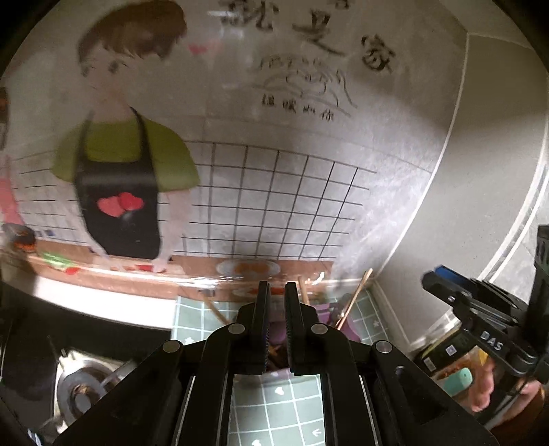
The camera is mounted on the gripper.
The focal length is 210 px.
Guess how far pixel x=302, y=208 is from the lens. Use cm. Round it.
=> 32 centimetres
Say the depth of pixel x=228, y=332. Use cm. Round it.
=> 7 centimetres
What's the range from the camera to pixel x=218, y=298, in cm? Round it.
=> 40 centimetres
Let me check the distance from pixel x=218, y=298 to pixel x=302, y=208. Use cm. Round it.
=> 24 centimetres
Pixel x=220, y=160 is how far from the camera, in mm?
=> 252 millimetres
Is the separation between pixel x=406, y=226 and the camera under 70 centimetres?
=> yes
